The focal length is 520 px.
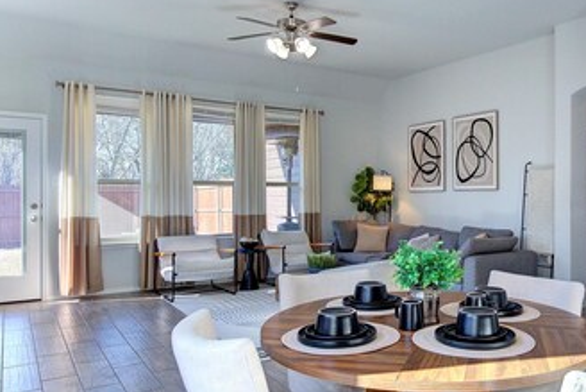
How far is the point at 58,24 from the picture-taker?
578 cm

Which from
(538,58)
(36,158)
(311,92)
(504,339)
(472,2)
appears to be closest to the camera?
(504,339)

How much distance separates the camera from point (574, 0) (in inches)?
165

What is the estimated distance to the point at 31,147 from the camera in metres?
6.37

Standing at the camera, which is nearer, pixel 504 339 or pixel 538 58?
pixel 504 339

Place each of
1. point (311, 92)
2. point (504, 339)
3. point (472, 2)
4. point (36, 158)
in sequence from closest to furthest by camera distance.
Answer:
1. point (504, 339)
2. point (472, 2)
3. point (36, 158)
4. point (311, 92)

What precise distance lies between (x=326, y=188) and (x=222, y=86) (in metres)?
2.04

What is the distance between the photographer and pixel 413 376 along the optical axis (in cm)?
130

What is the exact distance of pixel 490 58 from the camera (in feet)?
19.9

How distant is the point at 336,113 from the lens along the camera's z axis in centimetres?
787

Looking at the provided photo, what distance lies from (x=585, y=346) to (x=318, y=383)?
1041 millimetres

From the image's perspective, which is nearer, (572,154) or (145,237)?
(572,154)

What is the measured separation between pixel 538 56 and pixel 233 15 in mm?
3284

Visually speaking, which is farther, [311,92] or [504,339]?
[311,92]

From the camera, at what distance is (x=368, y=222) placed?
733 cm

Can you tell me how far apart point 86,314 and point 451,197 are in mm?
4360

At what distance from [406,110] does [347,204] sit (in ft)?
5.53

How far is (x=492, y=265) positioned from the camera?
4863 millimetres

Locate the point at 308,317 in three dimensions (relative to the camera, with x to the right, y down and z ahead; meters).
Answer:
(0.07, 0.46, 2.00)

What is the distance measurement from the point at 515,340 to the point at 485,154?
5.02 metres

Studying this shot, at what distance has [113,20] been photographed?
5578 millimetres

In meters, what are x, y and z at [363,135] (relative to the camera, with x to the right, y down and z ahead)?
(1.13, -0.95, 8.04)

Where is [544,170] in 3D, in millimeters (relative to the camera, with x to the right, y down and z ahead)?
(2763, -276, 5334)
